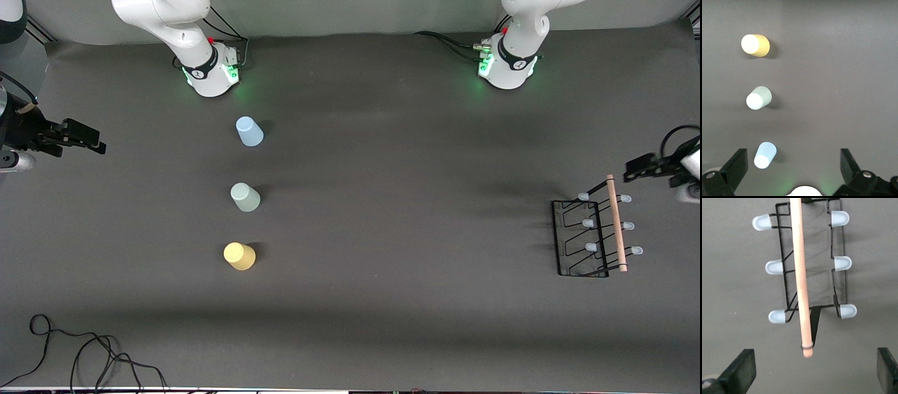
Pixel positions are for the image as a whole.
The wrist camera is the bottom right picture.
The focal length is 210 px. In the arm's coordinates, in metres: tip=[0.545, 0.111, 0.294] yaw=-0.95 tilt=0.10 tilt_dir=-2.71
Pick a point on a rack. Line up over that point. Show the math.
Rack: at (809, 261)
Where the gripper would land: (827, 286)
Error right in the picture ≈ -0.038 m
Error up in the picture ≈ 0.055 m
Picture right, in the arm's axes = (cos(yaw), sin(yaw)) = (cos(-0.95), sin(-0.95)) = (0.582, -0.813)
Picture up, in the arm's axes = (-sin(yaw), cos(yaw)) = (0.813, 0.582)
Move = error right * picture right + error up * picture up = -0.038 * (0.582, -0.813) + 0.055 * (0.813, 0.582) = (0.023, 0.063) m
Target = tip + move = (0.545, 0.111) + (0.023, 0.063) = (0.568, 0.174) m
Length of the move = sqrt(0.023^2 + 0.063^2) = 0.067 m
Already lined up (within 0.02 m)? 0.067 >= 0.02, so no
